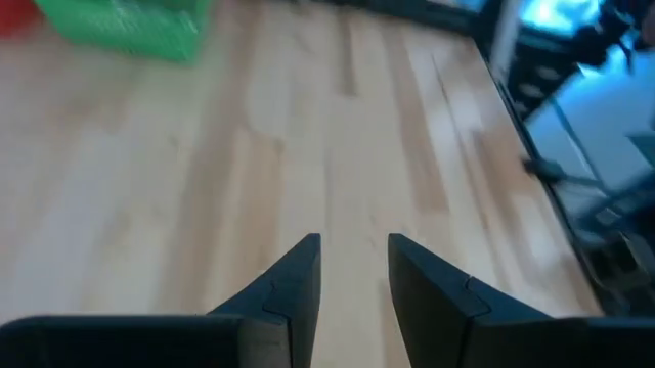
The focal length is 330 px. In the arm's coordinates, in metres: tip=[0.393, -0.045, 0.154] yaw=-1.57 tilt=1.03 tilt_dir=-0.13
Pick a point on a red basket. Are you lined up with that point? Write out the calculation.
Red basket: at (22, 18)
Going straight down, the gripper lands at: (297, 352)
Gap right in the image ≈ -0.299 m
Gap up in the image ≈ 0.284 m
Image right, in the arm's axes = (cos(yaw), sin(yaw)) = (cos(-1.57), sin(-1.57)) = (0.001, -1.000)
Image up, in the arm's axes = (-sin(yaw), cos(yaw)) = (1.000, 0.001)
Move = gap right × image right + gap up × image up = -0.299 × (0.001, -1.000) + 0.284 × (1.000, 0.001) = (0.284, 0.299) m
Goal = tip + move = (0.393, -0.045) + (0.284, 0.299) = (0.677, 0.254) m
Distance to move = √(0.284² + 0.299²) = 0.412 m
Lined up (within 0.02 m)? 0.412 ≥ 0.02, so no
